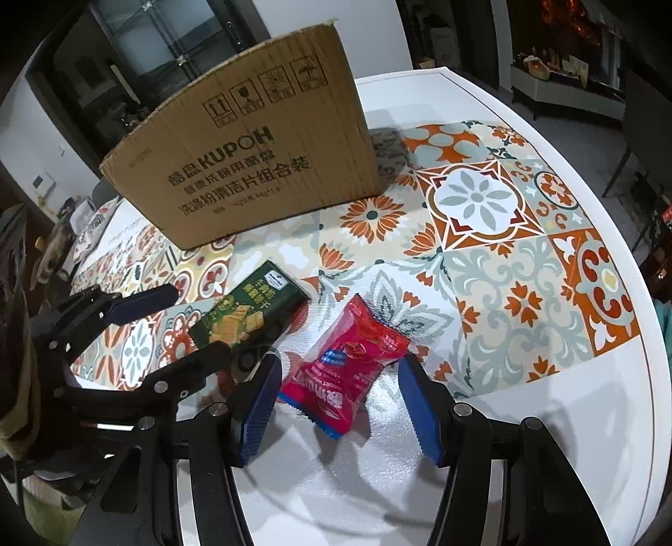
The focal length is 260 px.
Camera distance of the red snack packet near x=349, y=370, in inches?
5.0 in
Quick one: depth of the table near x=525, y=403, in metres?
0.109 m
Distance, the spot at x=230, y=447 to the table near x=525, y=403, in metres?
0.148 m
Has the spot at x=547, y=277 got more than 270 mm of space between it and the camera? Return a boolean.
false
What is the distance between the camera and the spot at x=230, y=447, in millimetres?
64 mm
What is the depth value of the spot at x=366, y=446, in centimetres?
12.7 cm
